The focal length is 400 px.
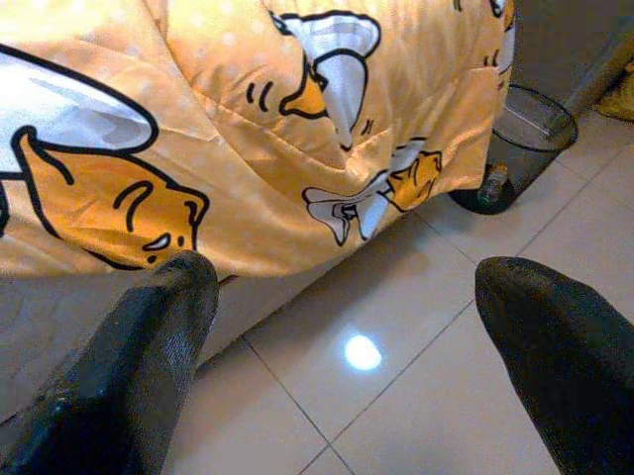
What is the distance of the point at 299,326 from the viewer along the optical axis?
835mm

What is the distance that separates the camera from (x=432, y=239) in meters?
0.983

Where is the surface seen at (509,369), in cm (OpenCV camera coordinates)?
(4.3, 3.0, 9.0)

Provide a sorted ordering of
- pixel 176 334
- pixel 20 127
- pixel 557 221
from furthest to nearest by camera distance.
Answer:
pixel 557 221 → pixel 20 127 → pixel 176 334

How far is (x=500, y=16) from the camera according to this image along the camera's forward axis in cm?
58.2

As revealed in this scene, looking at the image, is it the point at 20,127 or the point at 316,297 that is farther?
the point at 316,297

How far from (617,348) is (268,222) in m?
0.375

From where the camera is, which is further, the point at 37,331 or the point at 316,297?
the point at 316,297

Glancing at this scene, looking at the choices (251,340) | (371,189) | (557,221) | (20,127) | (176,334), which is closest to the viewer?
(176,334)

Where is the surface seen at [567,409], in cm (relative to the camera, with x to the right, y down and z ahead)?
(4.4, 3.1, 7.0)

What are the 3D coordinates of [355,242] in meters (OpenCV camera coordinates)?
(0.060, 0.013, 0.620)

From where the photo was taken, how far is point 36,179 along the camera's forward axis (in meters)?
0.286

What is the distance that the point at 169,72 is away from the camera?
12.13 inches

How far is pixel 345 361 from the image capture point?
2.644ft

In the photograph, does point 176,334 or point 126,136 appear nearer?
point 176,334

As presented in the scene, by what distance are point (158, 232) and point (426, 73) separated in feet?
1.306

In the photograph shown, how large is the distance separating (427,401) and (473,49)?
0.623 metres

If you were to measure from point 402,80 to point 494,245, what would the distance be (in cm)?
63.0

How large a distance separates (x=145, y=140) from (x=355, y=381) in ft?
2.070

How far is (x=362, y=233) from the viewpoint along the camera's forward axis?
2.061ft

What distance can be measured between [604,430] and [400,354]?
0.802 meters

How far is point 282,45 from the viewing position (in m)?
0.347

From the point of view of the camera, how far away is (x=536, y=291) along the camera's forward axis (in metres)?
0.078
